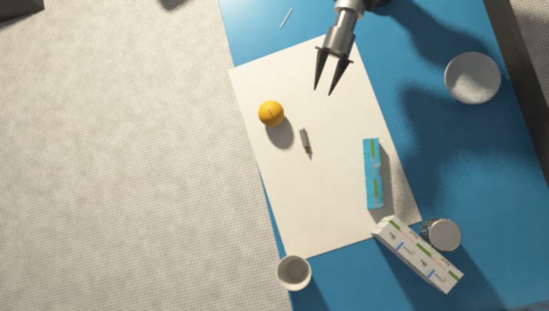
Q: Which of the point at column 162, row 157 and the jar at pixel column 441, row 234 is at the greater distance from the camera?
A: point at column 162, row 157
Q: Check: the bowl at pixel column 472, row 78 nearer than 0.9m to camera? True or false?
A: false
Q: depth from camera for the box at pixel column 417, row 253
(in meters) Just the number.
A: 1.01
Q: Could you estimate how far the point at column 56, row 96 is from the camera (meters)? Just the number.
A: 2.52
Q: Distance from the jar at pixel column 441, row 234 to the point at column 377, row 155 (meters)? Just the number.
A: 0.27
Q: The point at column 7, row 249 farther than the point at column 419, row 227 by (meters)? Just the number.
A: 1.15
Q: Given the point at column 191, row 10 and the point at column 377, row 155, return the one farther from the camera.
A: point at column 191, row 10
